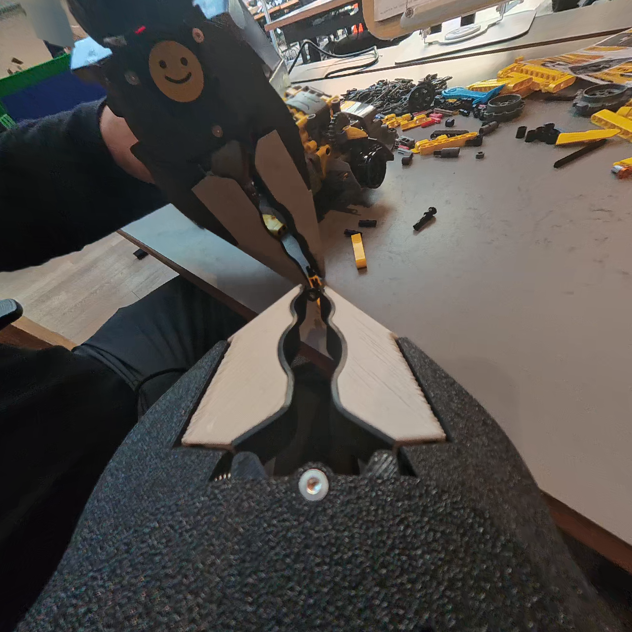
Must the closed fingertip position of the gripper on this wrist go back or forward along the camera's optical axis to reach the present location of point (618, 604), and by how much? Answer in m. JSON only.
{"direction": "back", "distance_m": 0.049}

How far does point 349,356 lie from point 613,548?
12.2 cm

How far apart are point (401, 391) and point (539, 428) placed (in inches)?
3.59

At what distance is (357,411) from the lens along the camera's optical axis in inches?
2.79

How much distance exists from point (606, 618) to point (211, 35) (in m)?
0.238

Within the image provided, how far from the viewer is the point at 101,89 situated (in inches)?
29.81

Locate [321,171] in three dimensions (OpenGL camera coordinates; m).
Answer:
(0.005, 0.134, -0.245)

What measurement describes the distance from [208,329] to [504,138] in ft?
1.508

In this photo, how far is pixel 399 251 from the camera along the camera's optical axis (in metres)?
0.212

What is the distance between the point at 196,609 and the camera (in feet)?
0.124

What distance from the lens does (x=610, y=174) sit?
199mm

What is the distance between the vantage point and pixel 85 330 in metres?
1.522

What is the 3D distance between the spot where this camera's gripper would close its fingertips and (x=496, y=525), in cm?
12.1

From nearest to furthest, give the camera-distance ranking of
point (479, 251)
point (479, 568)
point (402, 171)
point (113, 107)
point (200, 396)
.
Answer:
point (479, 568) → point (200, 396) → point (113, 107) → point (479, 251) → point (402, 171)

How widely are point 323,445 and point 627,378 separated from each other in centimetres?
16.0

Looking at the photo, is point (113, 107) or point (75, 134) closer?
point (113, 107)

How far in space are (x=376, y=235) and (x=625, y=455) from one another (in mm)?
192

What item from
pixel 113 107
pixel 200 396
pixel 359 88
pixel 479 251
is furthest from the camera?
pixel 359 88

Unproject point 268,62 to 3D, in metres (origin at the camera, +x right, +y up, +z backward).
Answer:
(-0.092, 0.496, -0.518)

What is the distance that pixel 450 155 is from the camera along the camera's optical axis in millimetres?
273

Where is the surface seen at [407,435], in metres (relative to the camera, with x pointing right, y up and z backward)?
(0.023, -0.029, -0.065)

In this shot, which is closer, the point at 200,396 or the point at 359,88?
the point at 200,396

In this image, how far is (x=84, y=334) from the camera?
1.501m

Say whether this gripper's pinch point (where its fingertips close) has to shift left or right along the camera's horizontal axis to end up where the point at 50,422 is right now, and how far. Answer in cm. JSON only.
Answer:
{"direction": "left", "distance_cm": 22.1}

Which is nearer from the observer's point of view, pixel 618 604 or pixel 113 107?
pixel 618 604

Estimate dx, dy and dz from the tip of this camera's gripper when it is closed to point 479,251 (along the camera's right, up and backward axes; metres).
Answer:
(0.118, 0.032, -0.037)

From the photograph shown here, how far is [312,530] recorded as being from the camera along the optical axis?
0.150 feet
